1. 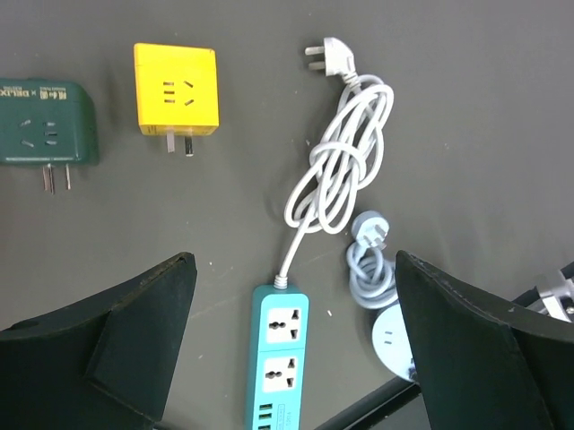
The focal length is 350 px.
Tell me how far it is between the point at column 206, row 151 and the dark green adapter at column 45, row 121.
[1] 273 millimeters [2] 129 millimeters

2

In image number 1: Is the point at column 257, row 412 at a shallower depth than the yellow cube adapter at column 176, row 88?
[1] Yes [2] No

2

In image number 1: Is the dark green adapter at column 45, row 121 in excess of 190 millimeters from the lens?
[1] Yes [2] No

1

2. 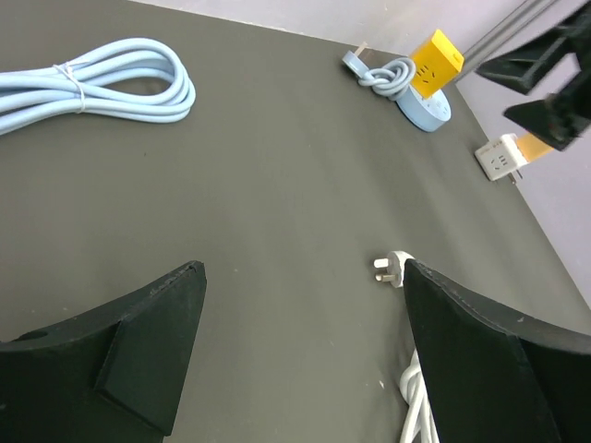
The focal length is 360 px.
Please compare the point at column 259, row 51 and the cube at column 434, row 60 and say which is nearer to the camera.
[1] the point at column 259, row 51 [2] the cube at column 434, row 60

1

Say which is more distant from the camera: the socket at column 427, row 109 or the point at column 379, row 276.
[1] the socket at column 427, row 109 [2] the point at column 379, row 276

1

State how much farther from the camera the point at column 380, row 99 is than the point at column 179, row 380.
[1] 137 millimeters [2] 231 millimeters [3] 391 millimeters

3

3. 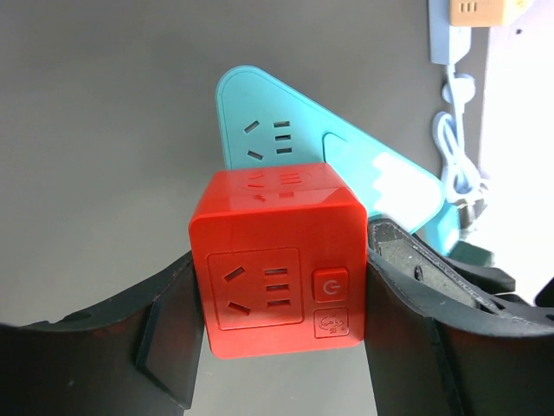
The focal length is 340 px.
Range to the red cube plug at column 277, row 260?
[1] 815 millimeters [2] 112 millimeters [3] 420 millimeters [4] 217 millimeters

2

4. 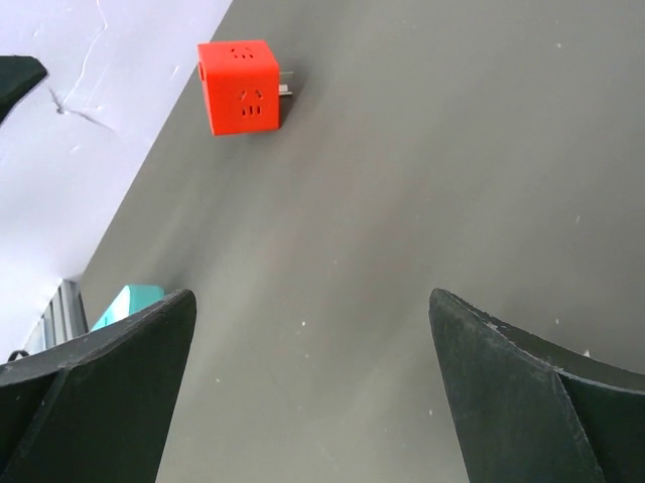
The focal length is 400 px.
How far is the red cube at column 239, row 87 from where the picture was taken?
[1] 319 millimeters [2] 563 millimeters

1

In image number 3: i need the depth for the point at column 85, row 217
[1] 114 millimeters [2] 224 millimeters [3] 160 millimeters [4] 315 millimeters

2

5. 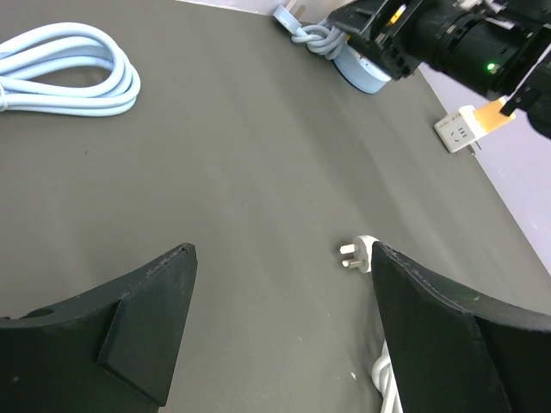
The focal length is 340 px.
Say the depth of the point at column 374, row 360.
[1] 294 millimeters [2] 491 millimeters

1

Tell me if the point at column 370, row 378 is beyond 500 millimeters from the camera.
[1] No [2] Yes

1

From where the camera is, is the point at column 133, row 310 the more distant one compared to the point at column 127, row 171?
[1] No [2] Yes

1

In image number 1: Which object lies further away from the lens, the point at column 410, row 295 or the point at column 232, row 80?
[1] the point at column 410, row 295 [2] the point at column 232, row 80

2

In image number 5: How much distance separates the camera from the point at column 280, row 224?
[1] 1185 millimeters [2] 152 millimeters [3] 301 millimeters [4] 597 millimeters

3

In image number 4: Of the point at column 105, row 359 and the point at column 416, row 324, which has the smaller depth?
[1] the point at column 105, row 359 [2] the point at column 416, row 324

1

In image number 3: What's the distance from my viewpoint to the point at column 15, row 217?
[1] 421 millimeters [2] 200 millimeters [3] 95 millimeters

2

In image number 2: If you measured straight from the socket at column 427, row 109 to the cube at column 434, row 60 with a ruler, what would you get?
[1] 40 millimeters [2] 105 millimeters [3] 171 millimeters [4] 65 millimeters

4

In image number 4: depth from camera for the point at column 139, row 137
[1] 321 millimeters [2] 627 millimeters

2

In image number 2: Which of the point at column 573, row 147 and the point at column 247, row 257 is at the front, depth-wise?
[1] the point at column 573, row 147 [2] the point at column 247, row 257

2

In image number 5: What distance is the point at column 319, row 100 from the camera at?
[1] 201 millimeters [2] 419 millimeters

2

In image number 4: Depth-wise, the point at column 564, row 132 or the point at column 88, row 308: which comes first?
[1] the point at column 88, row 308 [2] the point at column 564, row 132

2

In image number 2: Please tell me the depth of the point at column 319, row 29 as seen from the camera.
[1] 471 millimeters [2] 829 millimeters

1

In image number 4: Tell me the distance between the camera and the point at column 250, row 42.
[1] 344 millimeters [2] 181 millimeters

1

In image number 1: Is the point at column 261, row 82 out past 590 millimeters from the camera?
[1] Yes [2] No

2

